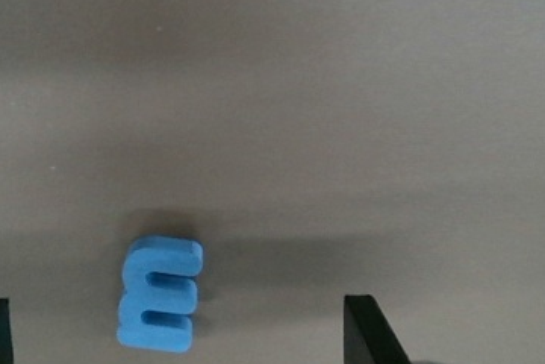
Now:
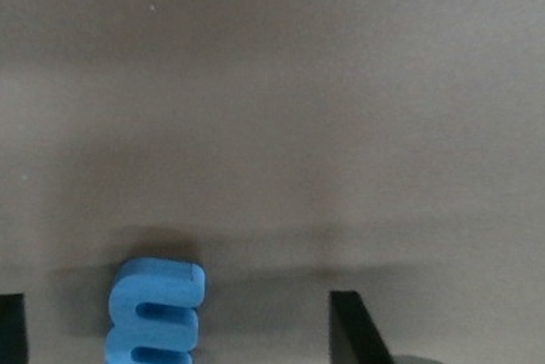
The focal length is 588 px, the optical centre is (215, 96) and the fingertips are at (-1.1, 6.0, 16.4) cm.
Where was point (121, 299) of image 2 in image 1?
[133, 269]
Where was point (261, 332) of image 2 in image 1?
[251, 297]
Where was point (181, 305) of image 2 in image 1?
[183, 274]
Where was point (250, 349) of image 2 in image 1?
[242, 312]
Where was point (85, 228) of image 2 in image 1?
[103, 210]
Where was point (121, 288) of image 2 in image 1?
[133, 260]
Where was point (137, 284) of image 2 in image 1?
[145, 256]
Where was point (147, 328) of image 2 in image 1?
[154, 294]
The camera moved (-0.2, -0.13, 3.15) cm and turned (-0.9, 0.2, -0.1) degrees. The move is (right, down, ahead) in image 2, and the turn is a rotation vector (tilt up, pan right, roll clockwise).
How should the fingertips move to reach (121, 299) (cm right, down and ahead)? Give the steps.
In image 1: (133, 269)
Lens distortion: small
Corrected for the turn = (133, 269) rotated by (0.9, -0.2, 0.1) degrees = (131, 259)
Parallax in y = 259 - 299 = -40 px
Pixels from centre = 259 - 96 = 163 px
Depth = (focal length · move down - pixels from centre · move ahead) / parallax = (588 · (-0.13) - 163 · 3.15) / (-40) = (-76.44 - 513.45) / (-40) = -589.89 / (-40) = 14.7 cm
Right of the camera = (x - centre x) · depth / focal length = (121 - 215) · 14.7 / 588 = -2.4 cm
Down from the camera = (y - centre y) · depth / focal length = (299 - 96) · 14.7 / 588 = 5.1 cm
From the fingertips = (right, down, depth) - fingertips = (-2.4, 5.1, 14.7) - (-1.1, 6.0, 16.4) = (-1.3, -0.9, -1.7) cm
Would the fingertips close on that exact spot? maybe
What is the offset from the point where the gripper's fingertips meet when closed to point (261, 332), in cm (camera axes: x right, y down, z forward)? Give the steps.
In image 1: (251, 297)
Lens distortion: small
Corrected for the turn = (251, 297) rotated by (0.9, -0.2, 0.1) degrees = (248, 287)
Parallax in y = 287 - 332 = -45 px
Pixels from centre = 287 - 96 = 191 px
Depth = (focal length · move down - pixels from centre · move ahead) / parallax = (588 · (-0.13) - 191 · 3.15) / (-45) = (-76.44 - 601.65) / (-45) = -678.09 / (-45) = 15.1 cm
Right of the camera = (x - centre x) · depth / focal length = (261 - 215) · 15.1 / 588 = 1.2 cm
Down from the camera = (y - centre y) · depth / focal length = (332 - 96) · 15.1 / 588 = 6.1 cm
From the fingertips = (right, down, depth) - fingertips = (1.2, 6.1, 15.1) - (-1.1, 6.0, 16.4) = (2.3, 0.1, -1.3) cm
Would the fingertips close on that exact spot? maybe
